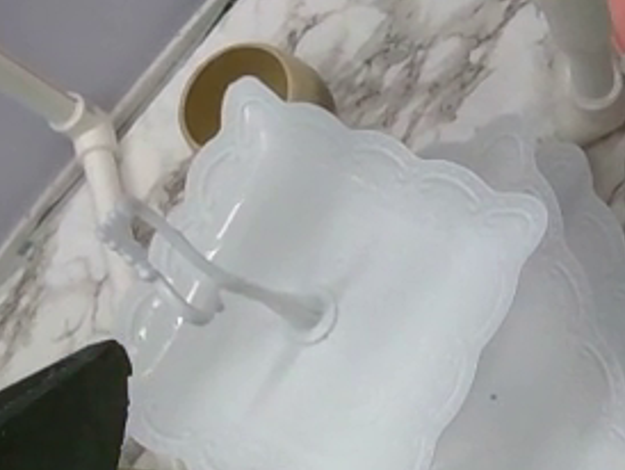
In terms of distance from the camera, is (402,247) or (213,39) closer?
(402,247)

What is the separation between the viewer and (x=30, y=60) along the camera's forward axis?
705 mm

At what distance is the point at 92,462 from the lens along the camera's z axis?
0.454ft

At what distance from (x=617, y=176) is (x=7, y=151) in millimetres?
471

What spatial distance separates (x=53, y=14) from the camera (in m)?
0.694

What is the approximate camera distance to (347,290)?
1.124 ft

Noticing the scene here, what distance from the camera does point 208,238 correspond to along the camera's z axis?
0.364 metres

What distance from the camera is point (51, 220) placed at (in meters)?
0.772

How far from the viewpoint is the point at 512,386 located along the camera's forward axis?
0.426 m

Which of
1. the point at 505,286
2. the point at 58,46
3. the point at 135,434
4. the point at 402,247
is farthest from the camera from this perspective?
the point at 58,46

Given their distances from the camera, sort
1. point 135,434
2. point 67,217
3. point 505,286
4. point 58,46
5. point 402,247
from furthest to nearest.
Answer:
1. point 67,217
2. point 58,46
3. point 135,434
4. point 402,247
5. point 505,286

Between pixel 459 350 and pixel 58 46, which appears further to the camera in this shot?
pixel 58 46

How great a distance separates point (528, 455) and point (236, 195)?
0.183 metres

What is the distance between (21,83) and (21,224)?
0.487 feet

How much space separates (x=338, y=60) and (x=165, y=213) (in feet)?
0.593

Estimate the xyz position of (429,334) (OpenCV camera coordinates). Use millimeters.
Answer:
(42, 36, 317)

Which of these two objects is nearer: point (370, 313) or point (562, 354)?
point (370, 313)

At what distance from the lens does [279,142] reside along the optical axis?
0.360m

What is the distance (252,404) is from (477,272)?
4.01 inches

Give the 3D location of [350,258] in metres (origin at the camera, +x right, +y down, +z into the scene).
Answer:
(0.015, 0.009, 0.345)

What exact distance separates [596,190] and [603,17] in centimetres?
14.6

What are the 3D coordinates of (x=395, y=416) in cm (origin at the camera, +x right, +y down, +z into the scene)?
(3.0, 6.4, 31.5)

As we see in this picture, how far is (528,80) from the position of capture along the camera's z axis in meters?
0.617
